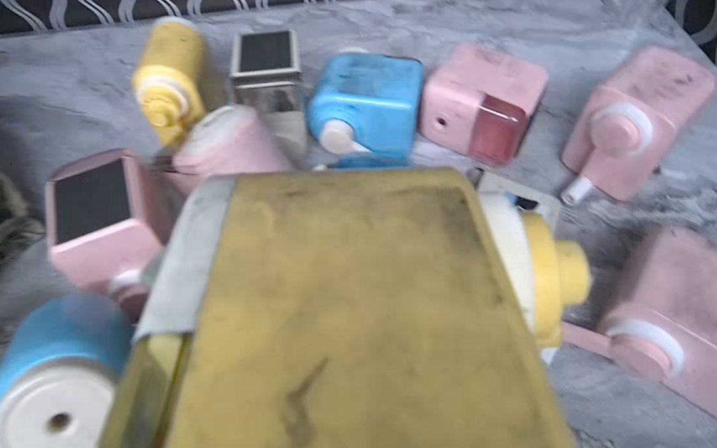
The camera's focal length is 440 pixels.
Prompt: delta depth the surface at (253, 23) vs the surface at (270, 253)? In centimeters, please. Tell me briefly.
Response: Approximately 40.4 centimeters.

Prompt: Quick one: depth of the surface at (240, 58)? In centimeters, please. Tell me briefly.
Response: About 29.8 centimeters from the camera.

Prompt: how far apart the surface at (240, 58) and the surface at (574, 84)
In centimeters, please. Tell me briefly.
Response: About 29.9 centimeters.

